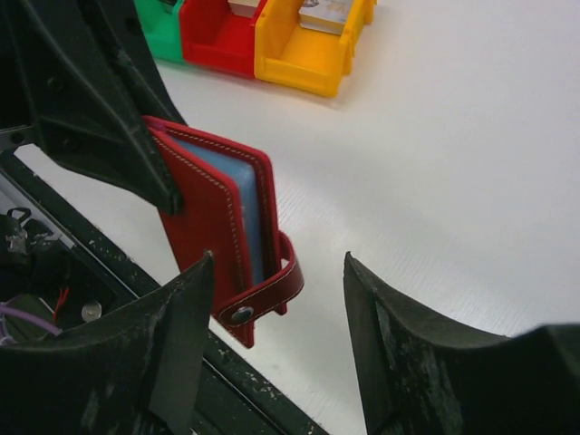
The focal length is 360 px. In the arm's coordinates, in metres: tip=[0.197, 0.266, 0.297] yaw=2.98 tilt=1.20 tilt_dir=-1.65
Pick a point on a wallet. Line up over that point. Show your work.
Wallet: at (227, 217)
Spot straight below the gripper: (283, 270)
Offset right in the image ~ -0.015 m
Offset up in the image ~ 0.016 m
Image right, in the arm's axes = (cos(yaw), sin(yaw)) = (cos(2.98), sin(2.98)) = (-0.987, 0.161)
Image up, in the arm's axes = (-sin(yaw), cos(yaw)) = (-0.161, -0.987)
Move = offset right * image right + offset up * image up = -0.015 * (-0.987, 0.161) + 0.016 * (-0.161, -0.987) = (0.012, -0.018) m
Target = tip + move = (0.197, 0.266) + (0.012, -0.018) = (0.209, 0.248) m
Length of the move = sqrt(0.012**2 + (-0.018)**2) = 0.022 m
Lined up before the move (within 0.02 m)? 0.022 >= 0.02, so no
